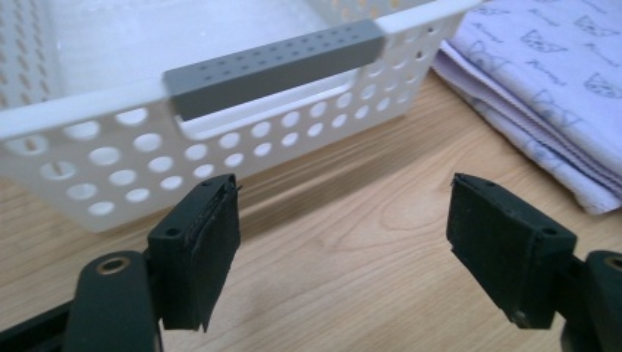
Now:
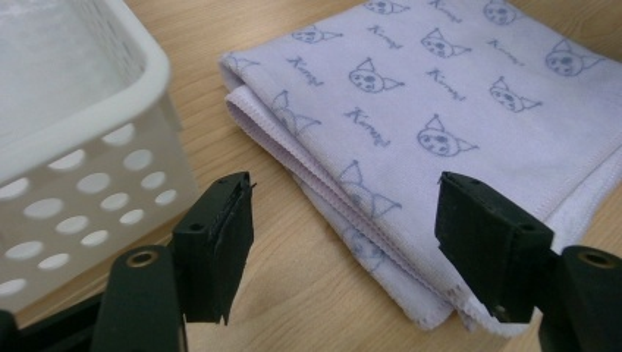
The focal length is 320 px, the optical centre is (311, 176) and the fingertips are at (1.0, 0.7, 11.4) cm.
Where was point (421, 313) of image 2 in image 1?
[600, 199]
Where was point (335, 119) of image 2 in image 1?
[520, 63]
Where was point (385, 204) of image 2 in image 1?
[572, 117]
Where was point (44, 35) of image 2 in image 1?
out of view
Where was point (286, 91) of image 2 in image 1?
[481, 41]
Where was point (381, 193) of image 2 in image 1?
[569, 110]
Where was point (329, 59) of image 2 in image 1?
[504, 26]
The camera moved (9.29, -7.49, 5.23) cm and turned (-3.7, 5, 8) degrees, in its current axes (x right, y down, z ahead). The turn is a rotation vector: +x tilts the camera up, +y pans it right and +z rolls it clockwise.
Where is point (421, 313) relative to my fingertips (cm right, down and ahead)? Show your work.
In image 1: (600, 199)
Lens distortion: small
Corrected for the turn = (600, 199) rotated by (3.7, -5, -8) degrees = (552, 142)
Disparity in y = 142 − 313 = -171 px
Pixels from centre = 142 − 176 = -34 px
Depth = (focal length × move down − pixels from centre × move ahead) / disparity = (320 × (-7.49) − (-34) × 5.23) / (-171) = (-2396.8 − (-177.82)) / (-171) = -2218.98 / (-171) = 13.0 cm
Right of the camera = (x − centre x) × depth / focal length = (421 − 311) × 13.0 / 320 = 4.5 cm
Down from the camera = (y − centre y) × depth / focal length = (313 − 176) × 13.0 / 320 = 5.6 cm
From the fingertips = (right, down, depth) − fingertips = (4.5, 5.6, 13.0) − (1.0, 0.7, 11.4) = (3.5, 4.9, 1.6) cm
Between the fingers? no
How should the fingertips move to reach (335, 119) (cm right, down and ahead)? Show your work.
In image 1: (520, 63)
Lens distortion: small
Corrected for the turn = (520, 63) rotated by (3.7, -5, -8) degrees = (469, 20)
Disparity in x = 469 − 335 = 134 px
Pixels from centre = 469 − 311 = 158 px
Depth = (focal length × move right − pixels from centre × move ahead) / disparity = (320 × 9.29 − 158 × 5.23) / 134 = (2972.8 − 826.34) / 134 = 2146.46 / 134 = 16.0 cm
Right of the camera = (x − centre x) × depth / focal length = (335 − 311) × 16.0 / 320 = 1.2 cm
Down from the camera = (y − centre y) × depth / focal length = (119 − 176) × 16.0 / 320 = -2.9 cm
From the fingertips = (right, down, depth) − fingertips = (1.2, -2.9, 16.0) − (1.0, 0.7, 11.4) = (0.2, -3.6, 4.6) cm
Between the fingers? no
